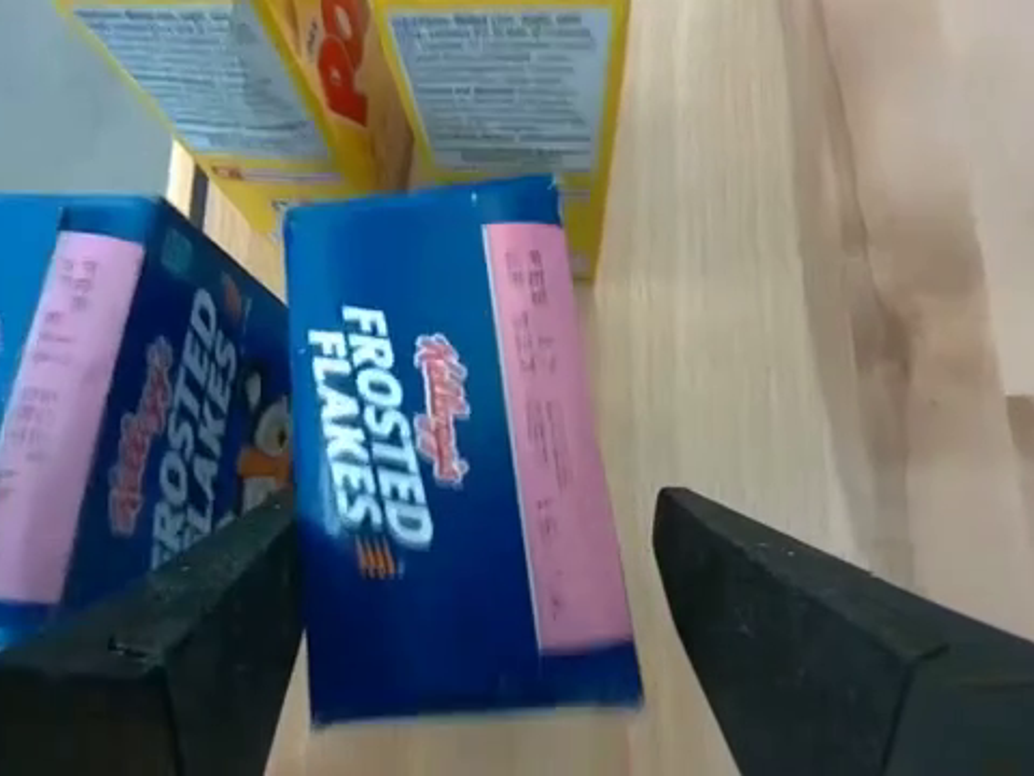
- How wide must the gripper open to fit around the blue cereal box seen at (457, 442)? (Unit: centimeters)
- 3.8 centimeters
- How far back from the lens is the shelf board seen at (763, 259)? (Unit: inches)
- 8.2 inches
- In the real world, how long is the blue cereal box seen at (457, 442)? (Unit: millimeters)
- 68 millimeters
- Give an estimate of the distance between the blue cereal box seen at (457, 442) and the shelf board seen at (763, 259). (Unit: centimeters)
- 16.3 centimeters
